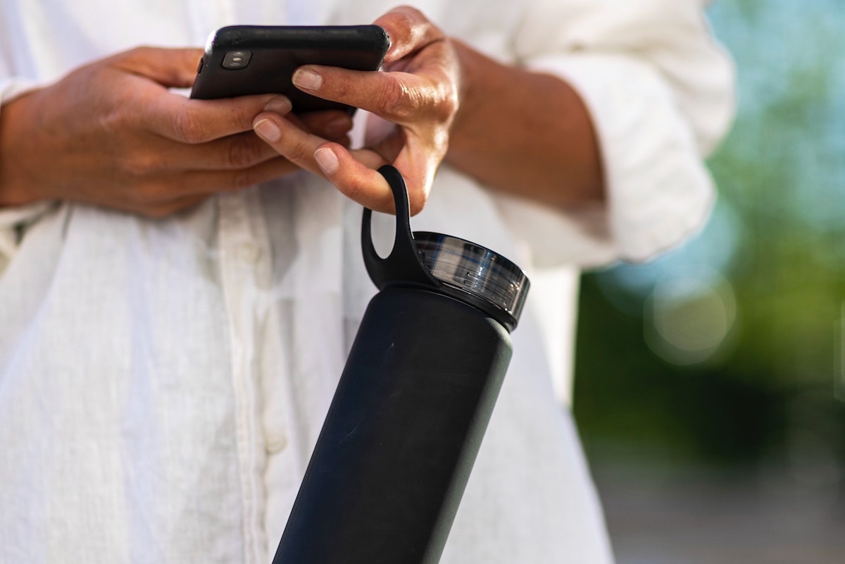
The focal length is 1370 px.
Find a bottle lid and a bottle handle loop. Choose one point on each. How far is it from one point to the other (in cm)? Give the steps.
Bottle lid: at (474, 271), depth ~ 72.9 cm
Bottle handle loop: at (401, 242), depth ~ 72.6 cm
Offset across the image ~ 4.1 cm
Depth offset = 72.9 - 72.6 = 0.3 cm
Total distance = sqrt(offset across the image**2 + depth offset**2) = sqrt(4.1**2 + 0.3**2) = 4.1 cm
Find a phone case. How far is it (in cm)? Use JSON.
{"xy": [282, 58], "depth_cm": 71.9}
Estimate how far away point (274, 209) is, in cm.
90.6
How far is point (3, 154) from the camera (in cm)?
90.5
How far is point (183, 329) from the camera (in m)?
0.851
